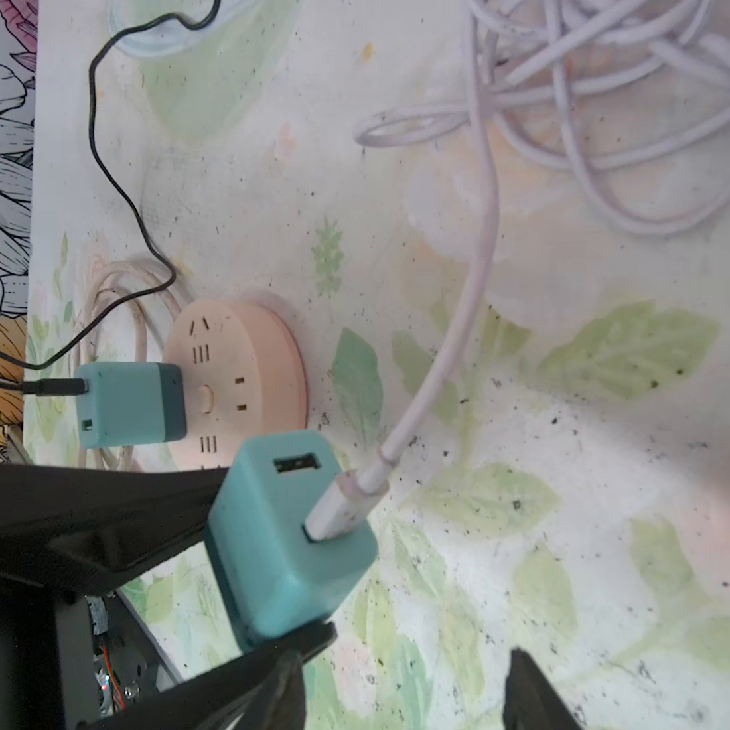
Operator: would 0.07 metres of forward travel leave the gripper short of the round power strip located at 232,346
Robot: yep
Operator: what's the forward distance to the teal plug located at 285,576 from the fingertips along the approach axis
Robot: 0.010 metres
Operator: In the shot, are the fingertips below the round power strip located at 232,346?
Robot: yep
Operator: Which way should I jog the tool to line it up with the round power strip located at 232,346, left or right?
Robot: left
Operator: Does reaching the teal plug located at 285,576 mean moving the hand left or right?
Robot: left
